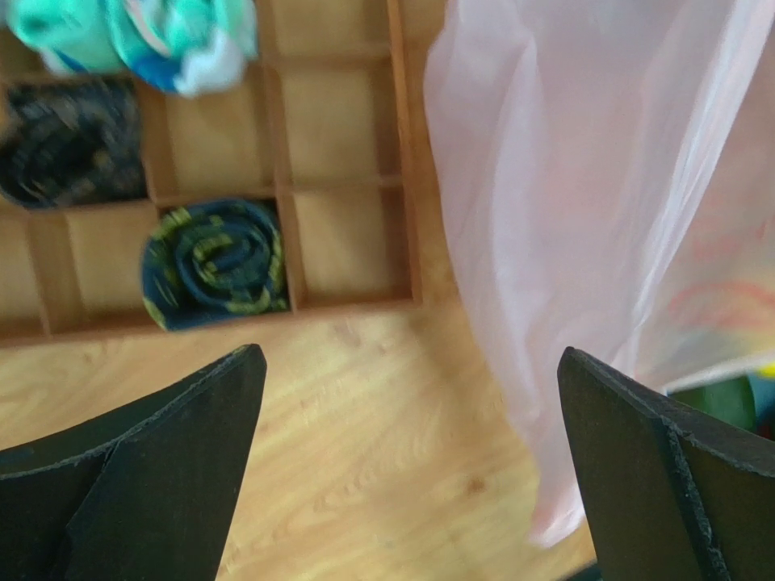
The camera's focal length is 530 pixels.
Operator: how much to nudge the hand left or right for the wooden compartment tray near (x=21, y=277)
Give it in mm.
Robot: Left by 297mm
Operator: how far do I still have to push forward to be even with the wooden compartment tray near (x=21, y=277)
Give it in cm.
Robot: 17.8cm
